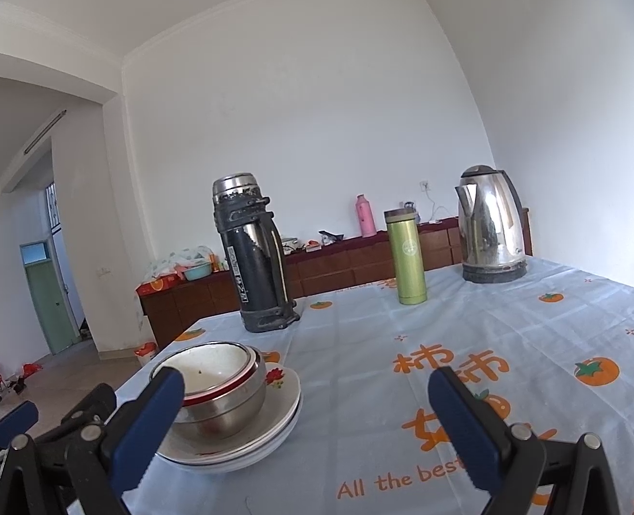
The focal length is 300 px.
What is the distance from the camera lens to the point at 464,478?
0.497 ft

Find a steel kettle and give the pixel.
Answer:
[492,225]

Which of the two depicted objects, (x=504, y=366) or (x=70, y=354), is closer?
(x=504, y=366)

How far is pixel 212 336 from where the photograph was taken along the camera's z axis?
642 millimetres

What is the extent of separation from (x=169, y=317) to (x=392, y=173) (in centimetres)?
245.1

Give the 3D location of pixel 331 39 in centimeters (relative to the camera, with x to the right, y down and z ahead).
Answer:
(17.2, -221.5, 239.8)

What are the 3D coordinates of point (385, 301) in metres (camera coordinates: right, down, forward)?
(0.145, 0.093, 0.615)

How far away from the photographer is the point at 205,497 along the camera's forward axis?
177 millimetres

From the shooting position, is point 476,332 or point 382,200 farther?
point 382,200

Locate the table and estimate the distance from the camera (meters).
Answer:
(531, 341), 0.295 meters

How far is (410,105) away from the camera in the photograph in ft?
8.01

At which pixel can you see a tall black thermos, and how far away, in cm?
(255, 259), 58.7 cm

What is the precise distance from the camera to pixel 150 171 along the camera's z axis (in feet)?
9.04

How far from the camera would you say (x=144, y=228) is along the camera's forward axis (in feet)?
9.26

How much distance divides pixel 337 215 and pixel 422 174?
0.88 metres

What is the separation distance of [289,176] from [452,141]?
157.4cm

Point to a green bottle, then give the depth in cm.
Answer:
[405,257], 55.0 cm

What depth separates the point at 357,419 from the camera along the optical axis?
0.26 metres

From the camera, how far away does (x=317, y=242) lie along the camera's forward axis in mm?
2625

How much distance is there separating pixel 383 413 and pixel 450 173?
268.9 cm

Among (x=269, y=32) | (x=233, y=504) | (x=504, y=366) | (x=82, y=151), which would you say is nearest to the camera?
(x=233, y=504)
